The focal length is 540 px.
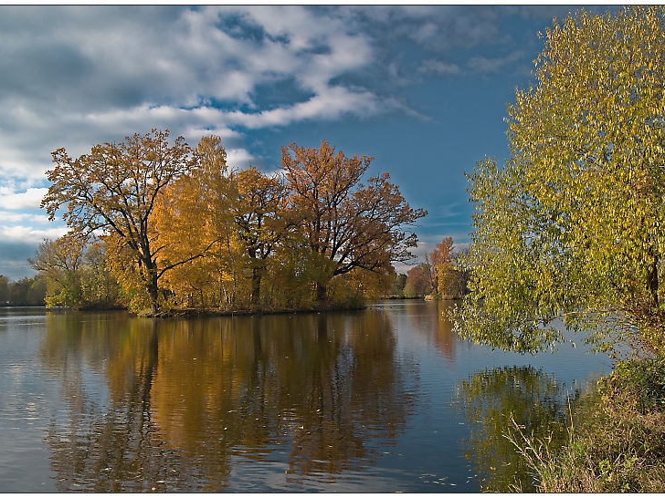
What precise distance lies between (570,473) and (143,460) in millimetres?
6235

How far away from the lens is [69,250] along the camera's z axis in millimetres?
39420

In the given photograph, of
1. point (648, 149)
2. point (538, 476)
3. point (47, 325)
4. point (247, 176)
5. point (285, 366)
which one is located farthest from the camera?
point (247, 176)

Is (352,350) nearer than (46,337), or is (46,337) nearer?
(352,350)

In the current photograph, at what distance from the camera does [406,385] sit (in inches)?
557

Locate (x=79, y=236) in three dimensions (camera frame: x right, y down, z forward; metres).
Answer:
(-18.22, -0.89, 38.89)

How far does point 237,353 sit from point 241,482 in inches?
525

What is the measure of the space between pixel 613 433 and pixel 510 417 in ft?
8.67

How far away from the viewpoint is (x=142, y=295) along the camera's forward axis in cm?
4217

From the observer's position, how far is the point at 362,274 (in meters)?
53.8

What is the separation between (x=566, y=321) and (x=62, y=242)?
117 feet

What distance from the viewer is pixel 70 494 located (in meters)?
7.15

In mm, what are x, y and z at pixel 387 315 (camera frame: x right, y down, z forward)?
(4572, 5481, 44817)

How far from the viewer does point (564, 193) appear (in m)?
11.4

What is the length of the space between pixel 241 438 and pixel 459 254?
7922 millimetres

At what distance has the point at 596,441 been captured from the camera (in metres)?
8.42

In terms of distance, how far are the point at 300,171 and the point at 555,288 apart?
40.9 meters

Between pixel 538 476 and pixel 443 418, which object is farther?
pixel 443 418

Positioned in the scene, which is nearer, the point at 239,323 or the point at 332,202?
the point at 239,323

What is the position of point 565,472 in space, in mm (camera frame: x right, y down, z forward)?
(2978, 2861, 6909)

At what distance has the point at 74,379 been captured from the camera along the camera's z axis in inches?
604

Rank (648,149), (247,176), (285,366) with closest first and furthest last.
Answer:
(648,149)
(285,366)
(247,176)

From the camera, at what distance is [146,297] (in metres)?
42.1
